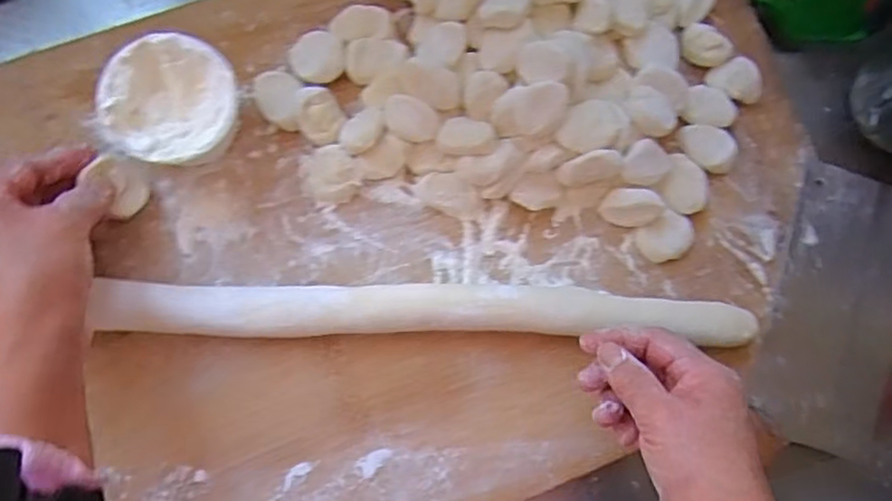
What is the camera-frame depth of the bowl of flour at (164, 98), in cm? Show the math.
Edge pixels: (94, 98), (238, 98)
Actual size parallel to the image plane: about 8.9 cm
Size in the image = 238 - 94 = 144 px
Focal length: about 650 px
Depth = focal length * actual size / size in the image = 650 * 8.9 / 144 = 40.2 cm
